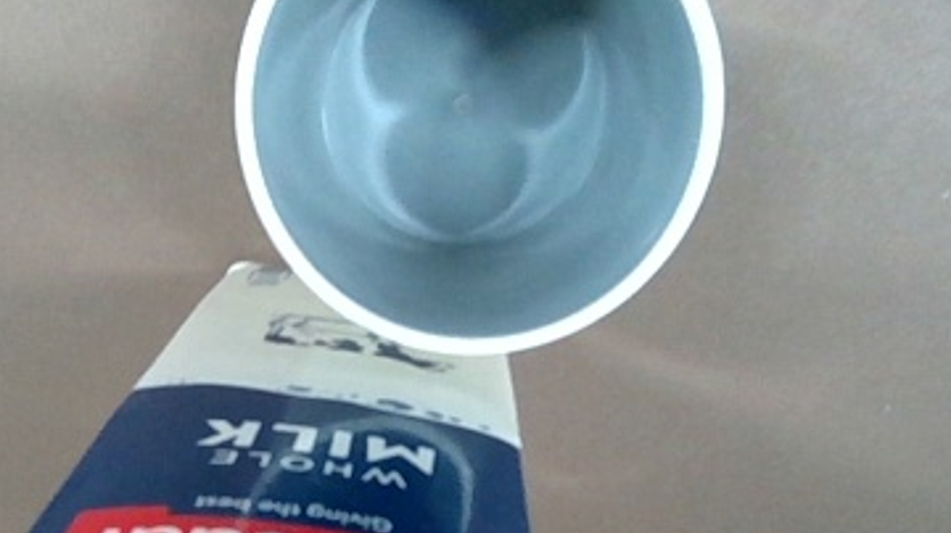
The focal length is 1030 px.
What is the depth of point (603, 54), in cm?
24.8
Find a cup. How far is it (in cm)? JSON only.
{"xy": [479, 64], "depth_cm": 25.6}
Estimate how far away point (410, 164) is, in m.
0.265
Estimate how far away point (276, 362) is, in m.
0.186
